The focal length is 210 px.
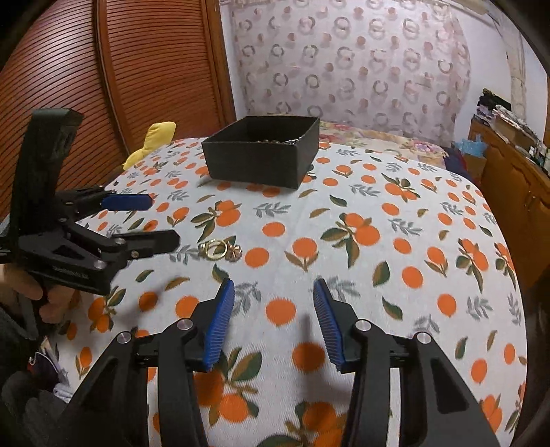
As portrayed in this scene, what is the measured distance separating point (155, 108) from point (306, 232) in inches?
40.14

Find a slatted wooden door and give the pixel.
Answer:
[137,69]

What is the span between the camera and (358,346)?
0.226 feet

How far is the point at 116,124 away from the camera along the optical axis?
638 mm

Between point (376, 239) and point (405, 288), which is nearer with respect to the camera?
point (405, 288)

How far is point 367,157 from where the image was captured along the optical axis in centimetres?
29.8

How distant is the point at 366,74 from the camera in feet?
4.50

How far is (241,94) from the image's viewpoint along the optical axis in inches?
77.06

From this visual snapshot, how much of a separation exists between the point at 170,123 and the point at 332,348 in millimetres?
760

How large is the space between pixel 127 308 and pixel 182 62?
48.28 inches

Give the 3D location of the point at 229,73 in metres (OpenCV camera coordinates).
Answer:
(-0.466, -1.674, 1.741)

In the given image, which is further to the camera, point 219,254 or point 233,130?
point 233,130

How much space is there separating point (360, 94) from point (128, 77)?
1.82m

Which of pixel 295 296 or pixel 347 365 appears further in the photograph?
pixel 295 296

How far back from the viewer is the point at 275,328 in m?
0.13

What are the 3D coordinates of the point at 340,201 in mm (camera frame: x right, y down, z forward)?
(73, -34, 223)

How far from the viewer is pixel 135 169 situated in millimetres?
376

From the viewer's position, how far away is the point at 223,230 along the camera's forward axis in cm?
20.8
